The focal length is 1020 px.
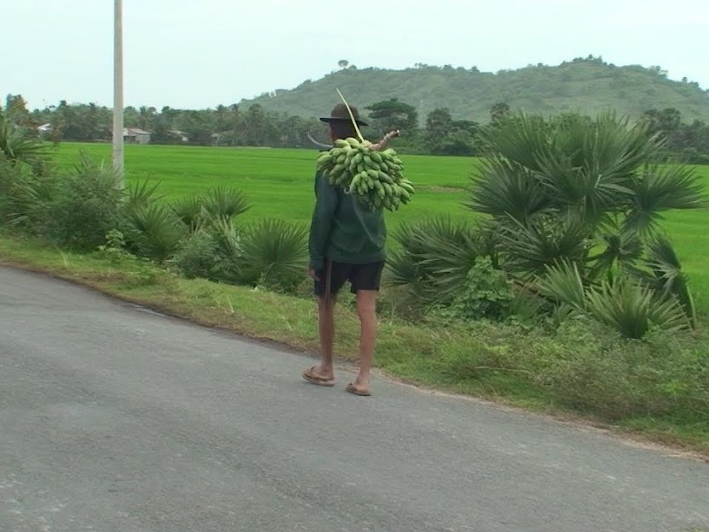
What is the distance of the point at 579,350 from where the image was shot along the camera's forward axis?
7154 mm

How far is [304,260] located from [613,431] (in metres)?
7.21

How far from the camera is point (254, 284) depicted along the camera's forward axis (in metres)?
12.9

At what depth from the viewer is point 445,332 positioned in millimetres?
8788

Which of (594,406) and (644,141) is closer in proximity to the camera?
(594,406)

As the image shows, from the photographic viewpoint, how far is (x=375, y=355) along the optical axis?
7937 millimetres

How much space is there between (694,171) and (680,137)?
1865 inches

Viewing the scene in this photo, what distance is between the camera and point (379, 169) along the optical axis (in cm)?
651

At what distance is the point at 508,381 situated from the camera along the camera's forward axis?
6.98 meters

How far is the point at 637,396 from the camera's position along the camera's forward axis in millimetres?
6337

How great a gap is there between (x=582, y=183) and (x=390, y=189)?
4.64 metres

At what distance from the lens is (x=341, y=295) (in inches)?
468

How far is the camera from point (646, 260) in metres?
10.7

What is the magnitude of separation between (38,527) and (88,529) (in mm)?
208

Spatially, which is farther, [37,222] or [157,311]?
[37,222]

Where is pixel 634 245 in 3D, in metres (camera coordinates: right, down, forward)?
(2.94, -0.21, 10.69)

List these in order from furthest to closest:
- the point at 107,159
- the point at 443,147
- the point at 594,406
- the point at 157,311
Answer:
the point at 443,147
the point at 107,159
the point at 157,311
the point at 594,406

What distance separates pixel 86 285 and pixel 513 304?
482 centimetres

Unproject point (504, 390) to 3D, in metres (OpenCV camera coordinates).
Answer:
(1.01, 0.84, 6.88)

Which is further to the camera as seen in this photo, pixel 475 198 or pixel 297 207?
pixel 297 207

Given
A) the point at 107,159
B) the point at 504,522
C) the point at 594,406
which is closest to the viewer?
the point at 504,522

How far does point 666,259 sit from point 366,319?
508 centimetres

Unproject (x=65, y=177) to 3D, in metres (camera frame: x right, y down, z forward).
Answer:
(-4.23, -1.29, 14.90)
